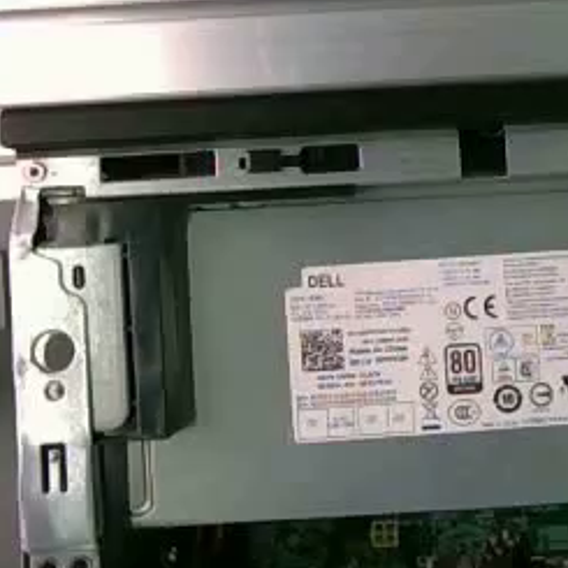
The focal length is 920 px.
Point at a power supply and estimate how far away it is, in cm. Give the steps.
Position in the image: (420, 362)
Edges: (386, 191), (405, 511)
Size in pixels = √((405 - 386)² + (511 - 191)²) = 321 px
Real size ≈ 7.7 cm
Distance = focal length × real size / size in pixels = 920 × 7.7 / 321 = 22.1 cm
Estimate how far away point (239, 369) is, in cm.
22.1
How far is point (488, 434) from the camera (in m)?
0.223
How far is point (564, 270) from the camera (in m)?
0.224
